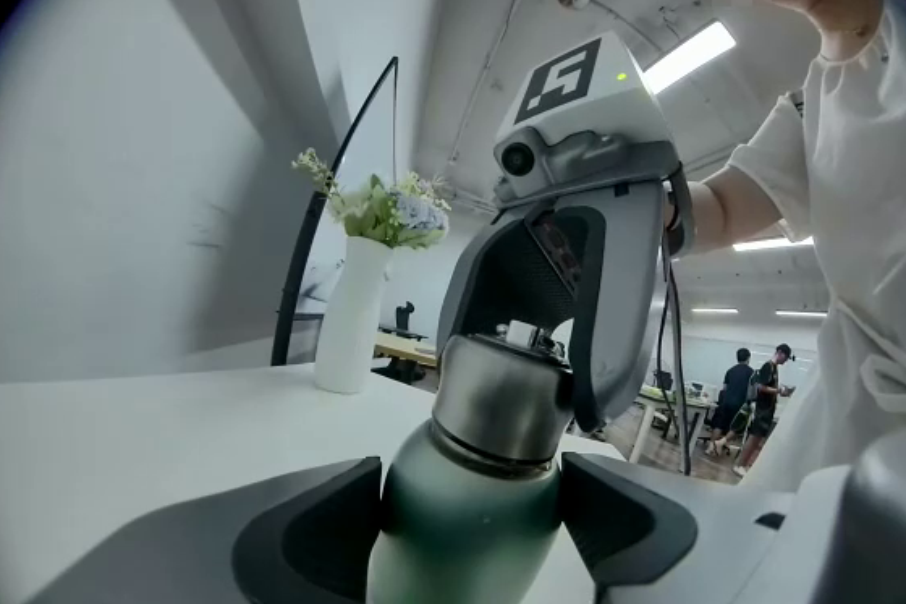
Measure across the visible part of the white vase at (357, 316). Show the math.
Real size ≈ 8.3 cm
Edges: (325, 310), (378, 321)
Size in pixels = √((378 - 325)² + (321 - 310)²) = 54 px
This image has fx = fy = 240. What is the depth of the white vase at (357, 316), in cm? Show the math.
Distance from the camera = focal length · real size / size in pixels = 240 · 8.3 / 54 = 36.9 cm
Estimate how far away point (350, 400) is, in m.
0.334
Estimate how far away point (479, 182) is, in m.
3.619
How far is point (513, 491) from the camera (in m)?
0.076
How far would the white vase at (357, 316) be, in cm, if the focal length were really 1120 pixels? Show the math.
Distance from the camera = focal length · real size / size in pixels = 1120 · 8.3 / 54 = 172.1 cm
